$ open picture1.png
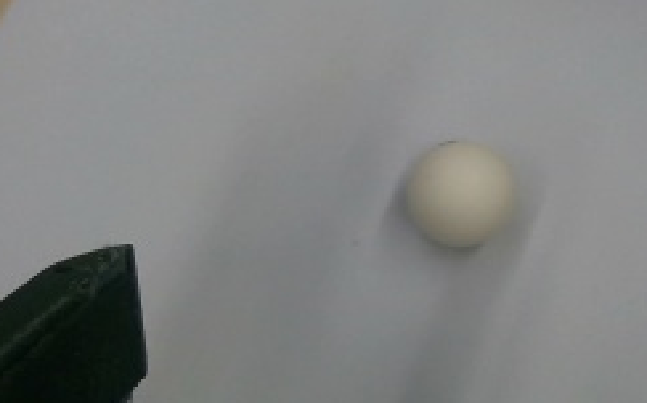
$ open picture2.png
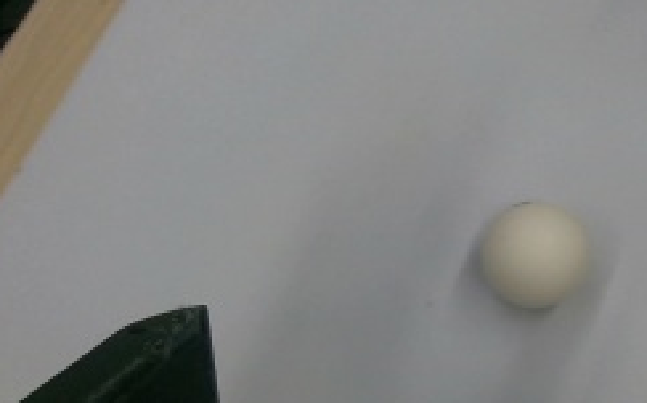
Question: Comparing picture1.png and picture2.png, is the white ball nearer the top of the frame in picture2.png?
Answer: no

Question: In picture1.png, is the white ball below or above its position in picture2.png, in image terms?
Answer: above

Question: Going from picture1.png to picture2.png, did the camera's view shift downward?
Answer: no

